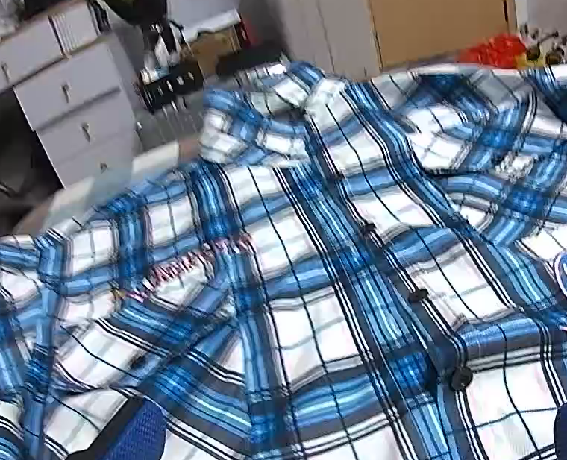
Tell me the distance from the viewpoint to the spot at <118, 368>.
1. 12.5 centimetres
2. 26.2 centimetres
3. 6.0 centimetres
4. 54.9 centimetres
2
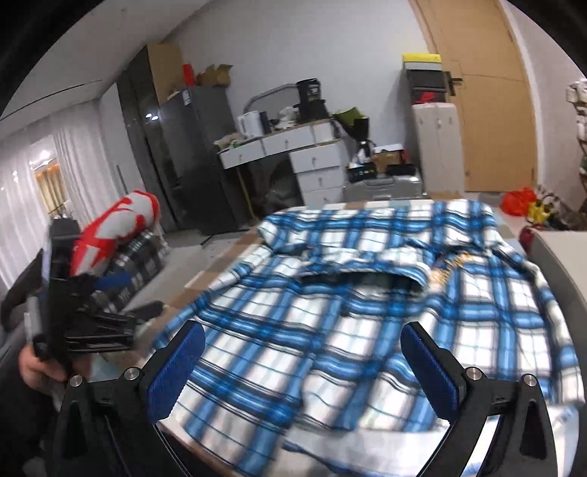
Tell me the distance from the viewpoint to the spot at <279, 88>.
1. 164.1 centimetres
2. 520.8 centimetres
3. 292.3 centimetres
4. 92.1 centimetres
1
